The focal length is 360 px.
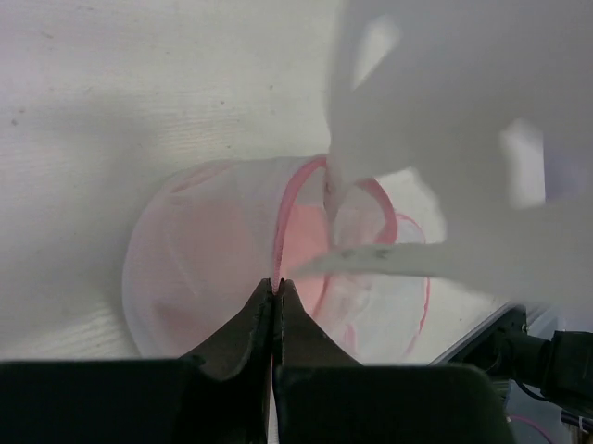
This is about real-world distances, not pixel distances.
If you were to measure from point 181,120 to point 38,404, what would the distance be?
226 mm

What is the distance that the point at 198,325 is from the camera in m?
0.233

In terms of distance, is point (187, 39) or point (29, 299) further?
point (187, 39)

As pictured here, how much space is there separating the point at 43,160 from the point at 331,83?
22.3cm

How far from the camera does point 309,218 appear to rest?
25.2 cm

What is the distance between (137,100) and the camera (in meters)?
0.216

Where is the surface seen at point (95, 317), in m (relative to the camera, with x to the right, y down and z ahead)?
(-0.118, 0.053, 0.205)

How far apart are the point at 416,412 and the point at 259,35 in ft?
0.942

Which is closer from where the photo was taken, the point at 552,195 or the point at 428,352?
the point at 428,352

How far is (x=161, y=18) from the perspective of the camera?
22.4 centimetres

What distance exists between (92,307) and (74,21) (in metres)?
0.159

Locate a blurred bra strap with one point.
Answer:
(398, 259)

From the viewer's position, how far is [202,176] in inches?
9.36

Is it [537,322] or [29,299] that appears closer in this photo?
[29,299]

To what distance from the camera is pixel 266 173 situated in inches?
10.43

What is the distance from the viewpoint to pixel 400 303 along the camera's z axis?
1.238 feet

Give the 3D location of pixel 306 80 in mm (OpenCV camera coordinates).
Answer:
(3, -118, 296)

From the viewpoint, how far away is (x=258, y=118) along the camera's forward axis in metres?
0.269
